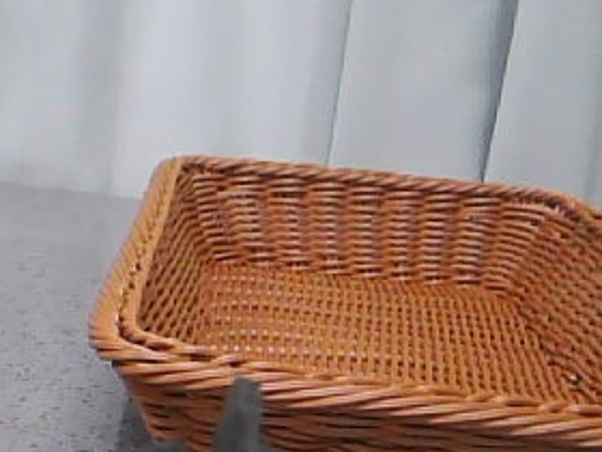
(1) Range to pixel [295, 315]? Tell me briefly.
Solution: Measured from the camera, pixel [295, 315] is 539 millimetres away.
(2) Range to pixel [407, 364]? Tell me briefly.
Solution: Measured from the camera, pixel [407, 364] is 483 millimetres away.
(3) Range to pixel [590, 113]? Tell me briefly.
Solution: Measured from the camera, pixel [590, 113] is 791 millimetres away.
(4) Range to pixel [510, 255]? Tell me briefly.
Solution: Measured from the camera, pixel [510, 255] is 619 millimetres away.
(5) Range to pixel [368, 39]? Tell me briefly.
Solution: Measured from the camera, pixel [368, 39] is 768 millimetres away.
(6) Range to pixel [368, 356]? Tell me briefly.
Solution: Measured from the camera, pixel [368, 356] is 490 millimetres away.
